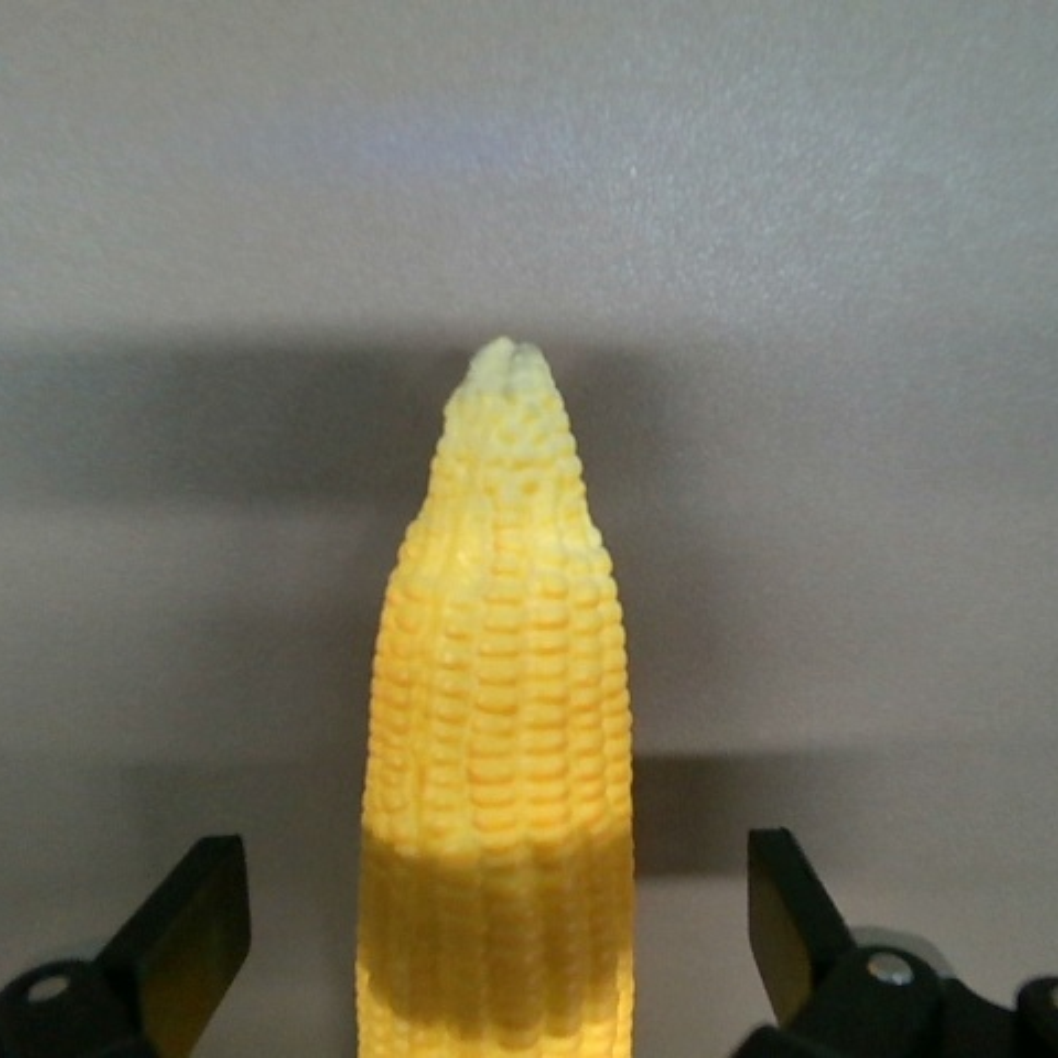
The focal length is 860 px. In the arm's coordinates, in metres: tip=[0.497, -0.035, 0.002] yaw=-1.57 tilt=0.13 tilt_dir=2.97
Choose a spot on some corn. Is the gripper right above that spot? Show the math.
Corn: at (494, 948)
Going straight down, the gripper lands at: (500, 842)
Gap right in the picture ≈ 0.003 m
Gap up in the picture ≈ 0.008 m (as if seen from straight overhead; perspective puts the point's pixel below the landing spot)
Picture right, in the arm's axes = (cos(yaw), sin(yaw)) = (cos(-1.57), sin(-1.57)) = (0.001, -1.000)
Picture up, in the arm's axes = (-sin(yaw), cos(yaw)) = (1.000, 0.001)
Move = gap right × picture right + gap up × picture up = 0.003 × (0.001, -1.000) + 0.008 × (1.000, 0.001) = (0.008, -0.003) m
Goal = tip + move = (0.497, -0.035) + (0.008, -0.003) = (0.505, -0.038) m
Distance to move = √(0.008² + (-0.003)²) = 0.009 m
Lined up (within 0.02 m)? 0.009 < 0.02, so yes
